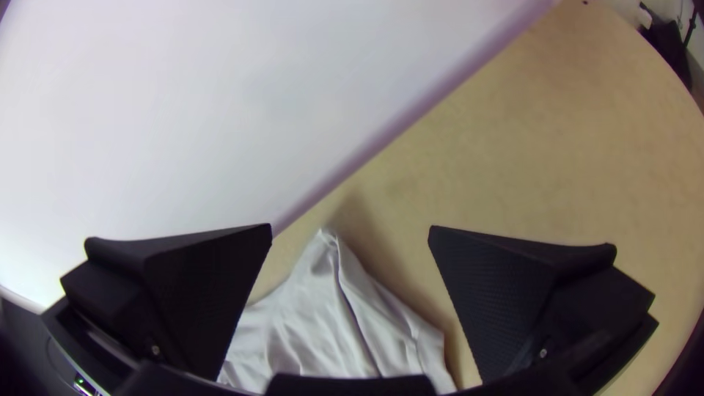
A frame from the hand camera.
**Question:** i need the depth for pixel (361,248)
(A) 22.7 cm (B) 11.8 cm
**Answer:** A

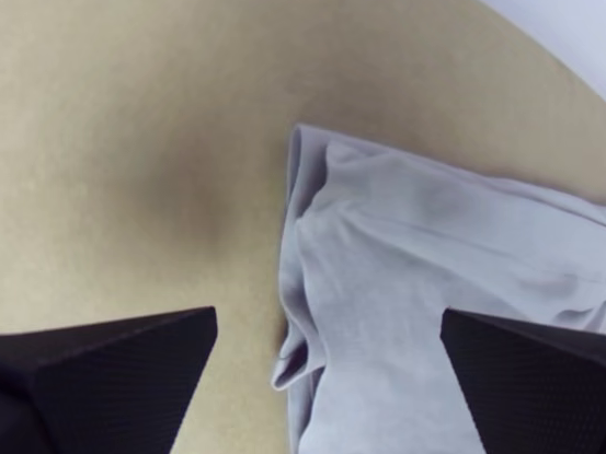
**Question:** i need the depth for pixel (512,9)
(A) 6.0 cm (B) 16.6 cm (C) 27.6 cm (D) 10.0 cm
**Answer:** C

